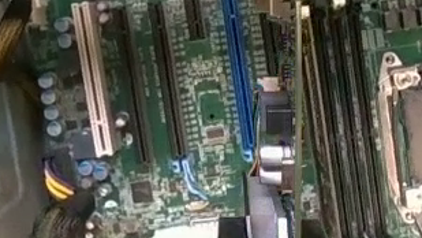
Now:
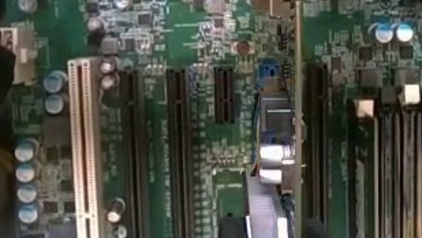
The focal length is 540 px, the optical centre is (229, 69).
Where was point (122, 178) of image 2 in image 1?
[123, 95]
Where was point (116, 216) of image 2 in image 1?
[123, 122]
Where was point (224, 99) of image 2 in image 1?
[195, 21]
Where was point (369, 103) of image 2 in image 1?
[305, 8]
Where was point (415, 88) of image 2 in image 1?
out of view
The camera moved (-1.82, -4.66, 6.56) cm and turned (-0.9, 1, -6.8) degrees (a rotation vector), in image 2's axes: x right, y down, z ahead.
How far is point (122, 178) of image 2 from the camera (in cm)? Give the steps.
Match in image 1: (123, 95)
Lens distortion: small
Without the rotation = (123, 95) rotated by (0.9, -1, 6.8) degrees = (111, 73)
Parallax in y = 73 - 178 = -105 px
Pixels from centre = 73 - 69 = 4 px
Depth = (focal length * move down - pixels from centre * move ahead) / parallax = (540 * (-4.66) - 4 * 6.56) / (-105) = (-2516.4 - 26.24) / (-105) = -2542.64 / (-105) = 24.2 cm
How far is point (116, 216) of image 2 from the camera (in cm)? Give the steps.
Match in image 1: (123, 122)
Lens distortion: small
Without the rotation = (123, 122) rotated by (0.9, -1, 6.8) degrees = (108, 100)
Parallax in y = 100 - 216 = -116 px
Pixels from centre = 100 - 69 = 31 px
Depth = (focal length * move down - pixels from centre * move ahead) / parallax = (540 * (-4.66) - 31 * 6.56) / (-116) = (-2516.4 - 203.36) / (-116) = -2719.76 / (-116) = 23.4 cm
